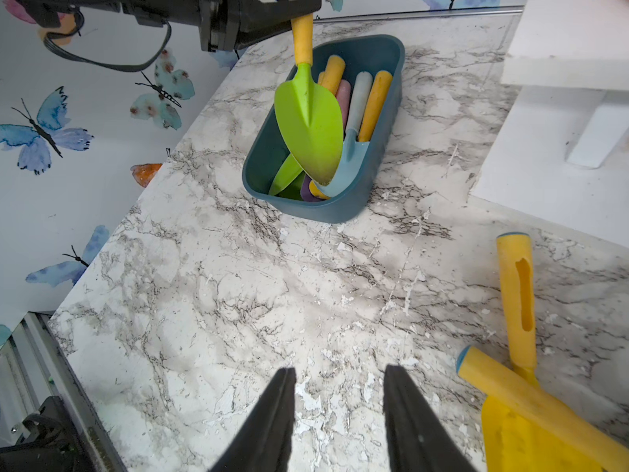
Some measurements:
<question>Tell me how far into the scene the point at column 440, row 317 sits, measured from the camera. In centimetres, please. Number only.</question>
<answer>24.4</answer>
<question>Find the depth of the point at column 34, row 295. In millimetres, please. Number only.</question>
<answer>525</answer>
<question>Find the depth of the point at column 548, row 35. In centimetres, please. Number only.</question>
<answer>12.9</answer>
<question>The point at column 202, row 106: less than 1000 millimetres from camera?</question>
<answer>Yes</answer>
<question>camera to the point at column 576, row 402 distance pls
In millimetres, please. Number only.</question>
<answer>186</answer>
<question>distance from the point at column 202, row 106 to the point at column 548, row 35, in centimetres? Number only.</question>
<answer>67.2</answer>
